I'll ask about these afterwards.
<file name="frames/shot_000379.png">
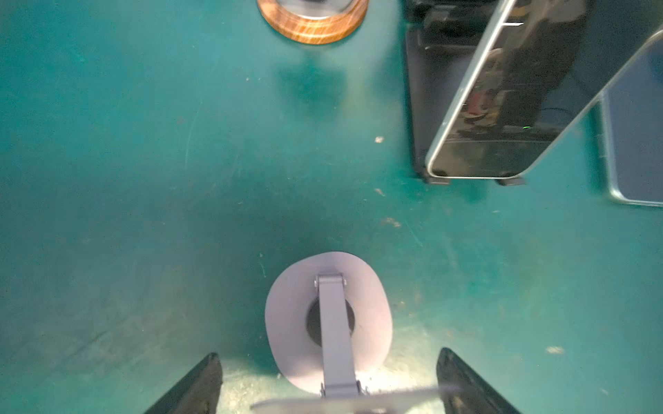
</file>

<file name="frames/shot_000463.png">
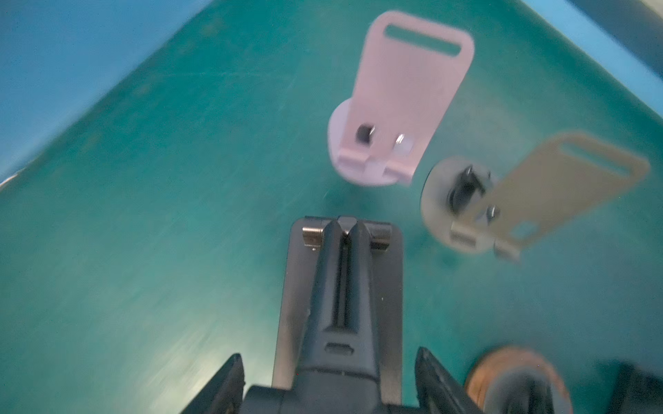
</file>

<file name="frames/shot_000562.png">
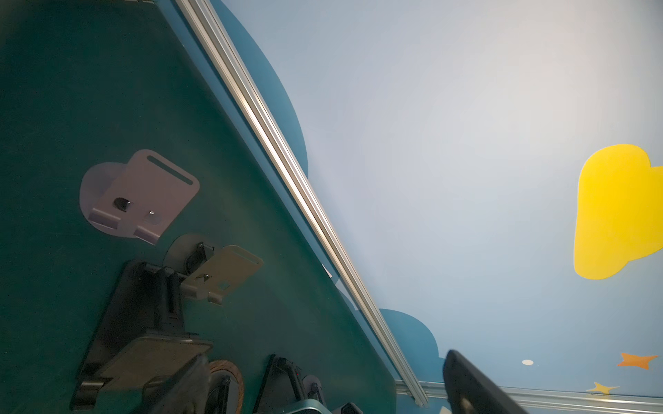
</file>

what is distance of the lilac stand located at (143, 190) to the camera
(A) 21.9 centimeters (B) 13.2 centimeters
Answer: (A) 21.9 centimeters
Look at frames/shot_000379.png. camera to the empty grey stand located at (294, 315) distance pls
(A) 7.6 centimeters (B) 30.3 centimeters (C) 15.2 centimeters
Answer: (C) 15.2 centimeters
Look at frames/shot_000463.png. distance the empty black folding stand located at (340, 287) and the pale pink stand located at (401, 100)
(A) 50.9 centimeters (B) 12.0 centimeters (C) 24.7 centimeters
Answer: (B) 12.0 centimeters
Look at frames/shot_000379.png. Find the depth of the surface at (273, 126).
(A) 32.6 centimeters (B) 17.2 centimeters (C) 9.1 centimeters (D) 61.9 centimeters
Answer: (B) 17.2 centimeters
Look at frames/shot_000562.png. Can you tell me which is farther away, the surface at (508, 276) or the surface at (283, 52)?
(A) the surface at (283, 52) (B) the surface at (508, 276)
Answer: (B) the surface at (508, 276)
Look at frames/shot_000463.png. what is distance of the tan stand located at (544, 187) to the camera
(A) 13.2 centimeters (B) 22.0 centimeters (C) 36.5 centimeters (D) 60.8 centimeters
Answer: (A) 13.2 centimeters
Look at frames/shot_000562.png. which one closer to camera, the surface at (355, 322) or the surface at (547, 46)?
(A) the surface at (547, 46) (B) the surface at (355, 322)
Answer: (A) the surface at (547, 46)
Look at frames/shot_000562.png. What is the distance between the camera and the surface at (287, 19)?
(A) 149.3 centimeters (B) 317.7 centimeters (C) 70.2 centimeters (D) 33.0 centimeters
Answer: (D) 33.0 centimeters
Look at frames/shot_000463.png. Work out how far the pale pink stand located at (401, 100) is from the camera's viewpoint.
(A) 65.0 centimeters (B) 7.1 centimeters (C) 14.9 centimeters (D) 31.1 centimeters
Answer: (C) 14.9 centimeters
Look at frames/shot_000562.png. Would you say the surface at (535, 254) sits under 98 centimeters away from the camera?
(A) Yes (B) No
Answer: (A) Yes
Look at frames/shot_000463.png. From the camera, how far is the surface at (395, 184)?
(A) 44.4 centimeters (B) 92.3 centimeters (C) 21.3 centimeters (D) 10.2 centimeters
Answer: (C) 21.3 centimeters
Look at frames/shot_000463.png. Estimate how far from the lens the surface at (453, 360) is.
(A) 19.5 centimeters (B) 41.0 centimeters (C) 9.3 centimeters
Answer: (A) 19.5 centimeters
